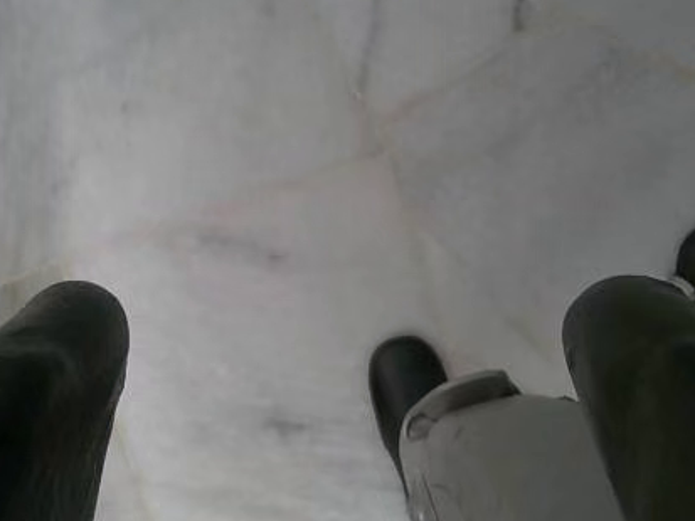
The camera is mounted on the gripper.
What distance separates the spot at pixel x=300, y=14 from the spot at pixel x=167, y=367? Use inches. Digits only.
12.8

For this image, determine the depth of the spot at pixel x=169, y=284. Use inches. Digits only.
23.4

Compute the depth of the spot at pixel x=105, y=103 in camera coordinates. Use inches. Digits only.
23.1

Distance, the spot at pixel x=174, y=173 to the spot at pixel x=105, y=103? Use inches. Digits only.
3.4

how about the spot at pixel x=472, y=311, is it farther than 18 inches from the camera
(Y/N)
Y

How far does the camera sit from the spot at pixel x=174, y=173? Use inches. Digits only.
23.3

